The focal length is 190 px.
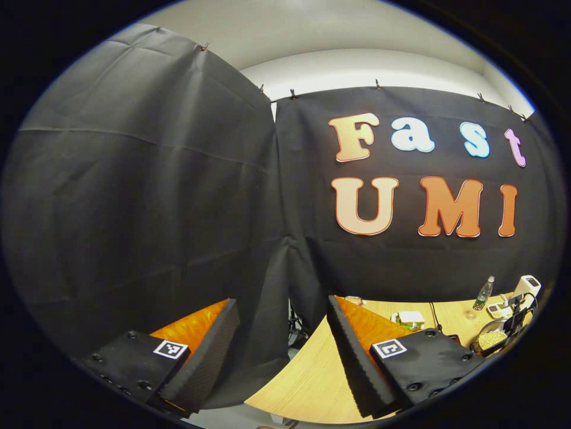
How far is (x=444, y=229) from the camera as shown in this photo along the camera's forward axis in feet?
1.916

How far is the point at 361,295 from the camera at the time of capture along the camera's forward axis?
777 mm

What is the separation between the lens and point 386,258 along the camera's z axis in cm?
71.7

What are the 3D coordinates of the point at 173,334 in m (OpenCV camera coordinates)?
(-0.060, 0.074, 0.070)

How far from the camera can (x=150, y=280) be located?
407mm

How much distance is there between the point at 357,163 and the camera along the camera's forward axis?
77.7 cm

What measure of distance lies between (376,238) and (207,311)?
0.779 m

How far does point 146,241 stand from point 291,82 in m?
1.262

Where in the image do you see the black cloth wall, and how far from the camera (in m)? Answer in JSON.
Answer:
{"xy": [138, 208], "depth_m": 0.399}

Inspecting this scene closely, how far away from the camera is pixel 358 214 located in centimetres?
78.2

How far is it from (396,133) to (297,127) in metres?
0.524

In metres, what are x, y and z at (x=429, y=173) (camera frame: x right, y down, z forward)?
(0.603, -0.196, 0.611)

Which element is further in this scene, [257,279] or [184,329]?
[257,279]

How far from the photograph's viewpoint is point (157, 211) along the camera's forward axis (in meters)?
0.449

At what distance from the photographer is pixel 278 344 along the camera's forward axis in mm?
899

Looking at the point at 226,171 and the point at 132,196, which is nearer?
the point at 132,196

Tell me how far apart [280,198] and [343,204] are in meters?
0.344

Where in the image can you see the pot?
(488, 340)

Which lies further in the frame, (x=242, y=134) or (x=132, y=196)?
(x=242, y=134)
